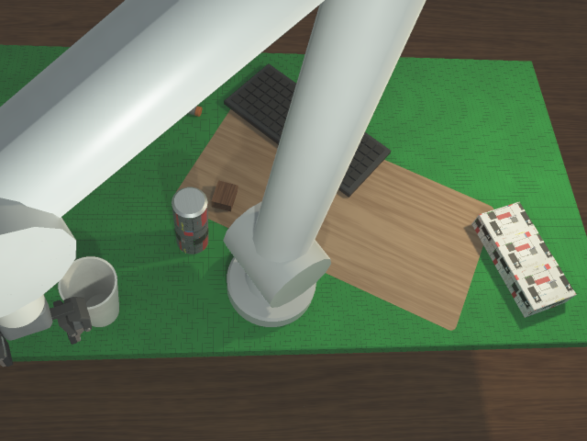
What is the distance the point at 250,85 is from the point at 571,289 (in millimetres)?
675

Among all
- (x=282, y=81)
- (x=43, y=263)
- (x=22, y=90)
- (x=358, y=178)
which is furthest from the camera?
(x=282, y=81)

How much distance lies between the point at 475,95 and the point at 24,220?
1.041 m

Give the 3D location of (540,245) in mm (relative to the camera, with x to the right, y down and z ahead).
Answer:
(422, 43, 1055)

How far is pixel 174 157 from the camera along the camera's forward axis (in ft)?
3.617

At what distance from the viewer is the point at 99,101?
393mm

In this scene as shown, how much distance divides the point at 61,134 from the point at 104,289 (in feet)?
1.960

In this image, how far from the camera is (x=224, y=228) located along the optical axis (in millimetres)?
1046

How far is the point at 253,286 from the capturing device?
0.932 m

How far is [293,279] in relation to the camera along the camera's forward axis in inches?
32.83

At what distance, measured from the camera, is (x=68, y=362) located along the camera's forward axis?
150.3cm

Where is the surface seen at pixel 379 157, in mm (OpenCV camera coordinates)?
(158, -116, 1133)

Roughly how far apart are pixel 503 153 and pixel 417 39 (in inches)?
42.79

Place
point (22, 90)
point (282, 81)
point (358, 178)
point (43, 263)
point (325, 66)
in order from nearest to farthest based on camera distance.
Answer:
point (22, 90) < point (43, 263) < point (325, 66) < point (358, 178) < point (282, 81)

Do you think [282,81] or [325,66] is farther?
[282,81]

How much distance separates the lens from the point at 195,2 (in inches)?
15.14

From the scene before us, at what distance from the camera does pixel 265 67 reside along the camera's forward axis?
1.206 metres

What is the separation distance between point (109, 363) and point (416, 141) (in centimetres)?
91.5

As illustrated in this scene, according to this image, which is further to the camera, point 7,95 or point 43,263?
point 7,95

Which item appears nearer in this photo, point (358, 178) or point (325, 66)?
point (325, 66)

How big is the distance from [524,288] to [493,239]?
0.311 feet

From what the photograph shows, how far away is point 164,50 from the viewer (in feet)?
1.275

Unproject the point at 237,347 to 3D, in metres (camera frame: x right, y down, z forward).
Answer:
(-0.087, 0.196, 0.951)
